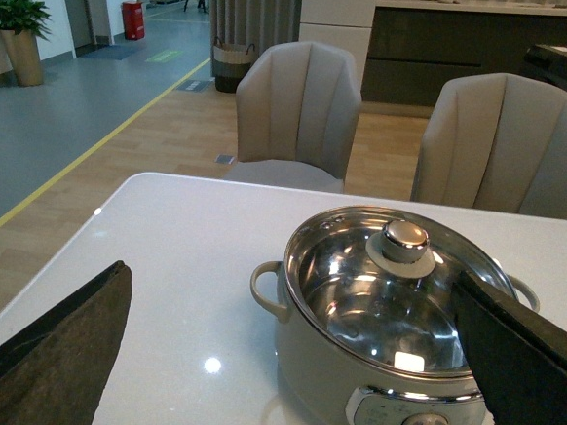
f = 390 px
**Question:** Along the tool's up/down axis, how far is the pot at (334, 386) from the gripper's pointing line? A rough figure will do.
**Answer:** Down: 249 mm

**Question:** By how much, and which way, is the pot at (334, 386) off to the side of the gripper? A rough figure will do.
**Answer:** Right: 63 mm

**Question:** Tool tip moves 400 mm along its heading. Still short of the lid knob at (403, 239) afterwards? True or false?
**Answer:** False

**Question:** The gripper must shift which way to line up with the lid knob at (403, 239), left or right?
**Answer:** Right

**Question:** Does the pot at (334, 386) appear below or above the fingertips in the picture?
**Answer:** Below

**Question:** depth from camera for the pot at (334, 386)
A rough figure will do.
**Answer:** 346 mm

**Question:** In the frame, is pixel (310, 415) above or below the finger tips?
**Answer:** Below

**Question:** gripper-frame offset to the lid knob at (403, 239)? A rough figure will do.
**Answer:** Right: 137 mm; down: 155 mm; forward: 230 mm

